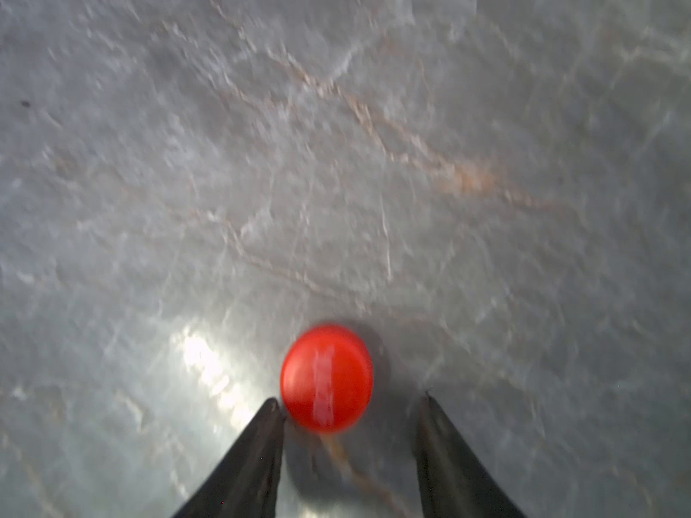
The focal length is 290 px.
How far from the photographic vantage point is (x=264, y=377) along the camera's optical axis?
0.101 meters

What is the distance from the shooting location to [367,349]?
0.325ft

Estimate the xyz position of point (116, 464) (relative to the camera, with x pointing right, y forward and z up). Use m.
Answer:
(-0.079, 0.102, -0.066)

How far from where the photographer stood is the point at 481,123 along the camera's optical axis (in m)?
0.104

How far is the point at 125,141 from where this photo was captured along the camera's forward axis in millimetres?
111

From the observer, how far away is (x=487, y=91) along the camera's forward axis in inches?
4.13

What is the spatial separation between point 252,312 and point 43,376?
0.259 ft

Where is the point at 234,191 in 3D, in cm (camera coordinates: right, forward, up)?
(-4.1, 10.7, 2.3)

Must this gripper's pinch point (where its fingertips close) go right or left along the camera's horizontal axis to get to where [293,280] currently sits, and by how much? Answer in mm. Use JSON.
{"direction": "left", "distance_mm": 19}

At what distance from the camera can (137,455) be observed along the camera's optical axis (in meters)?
0.102

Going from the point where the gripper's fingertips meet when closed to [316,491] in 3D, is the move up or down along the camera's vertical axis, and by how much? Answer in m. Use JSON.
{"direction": "down", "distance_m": 0.022}

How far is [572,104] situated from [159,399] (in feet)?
0.577

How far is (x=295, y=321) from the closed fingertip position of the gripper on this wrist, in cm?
3.4

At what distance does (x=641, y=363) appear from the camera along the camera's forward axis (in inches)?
3.75

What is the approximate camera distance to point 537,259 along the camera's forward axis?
0.100 meters

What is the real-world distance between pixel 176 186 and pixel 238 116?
1.33 inches

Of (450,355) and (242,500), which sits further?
(450,355)

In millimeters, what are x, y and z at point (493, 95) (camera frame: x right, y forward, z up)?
(54, 105, 56)

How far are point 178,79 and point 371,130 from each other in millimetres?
78

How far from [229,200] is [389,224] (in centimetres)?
6.0

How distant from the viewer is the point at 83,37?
0.378ft

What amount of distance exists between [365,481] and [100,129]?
0.504 ft

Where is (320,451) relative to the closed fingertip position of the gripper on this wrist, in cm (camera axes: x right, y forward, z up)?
(-0.9, 0.1, -1.1)

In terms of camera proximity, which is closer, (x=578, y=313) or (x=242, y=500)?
(x=242, y=500)

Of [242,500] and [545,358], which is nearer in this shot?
[242,500]
